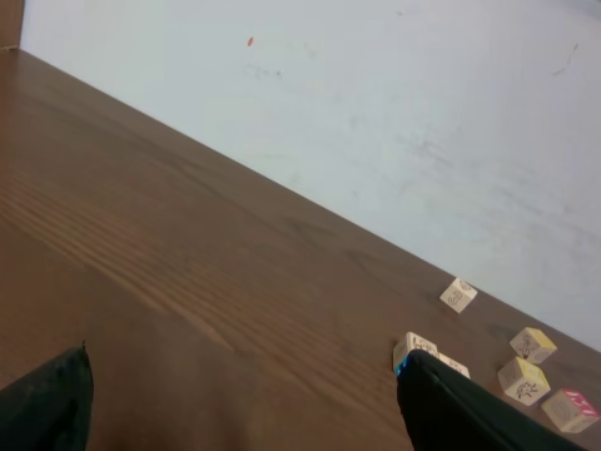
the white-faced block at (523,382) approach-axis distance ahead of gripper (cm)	23.0
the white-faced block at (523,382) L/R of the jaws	right
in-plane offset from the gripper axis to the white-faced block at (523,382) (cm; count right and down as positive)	(28.4, 25.3)
